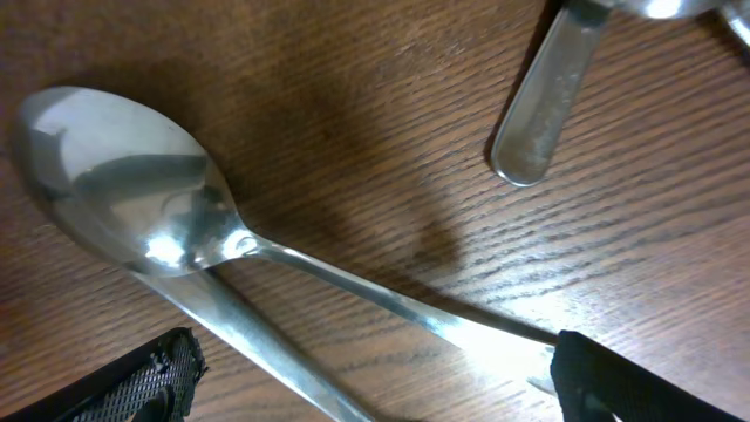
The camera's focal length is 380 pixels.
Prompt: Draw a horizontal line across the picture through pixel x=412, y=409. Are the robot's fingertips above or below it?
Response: Above

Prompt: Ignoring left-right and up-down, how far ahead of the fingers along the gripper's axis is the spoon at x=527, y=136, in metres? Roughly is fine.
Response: Roughly 0.04 m

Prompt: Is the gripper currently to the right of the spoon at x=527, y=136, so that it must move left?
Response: No

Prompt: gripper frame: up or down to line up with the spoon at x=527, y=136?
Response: Up

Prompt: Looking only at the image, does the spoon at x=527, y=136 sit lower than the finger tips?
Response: No

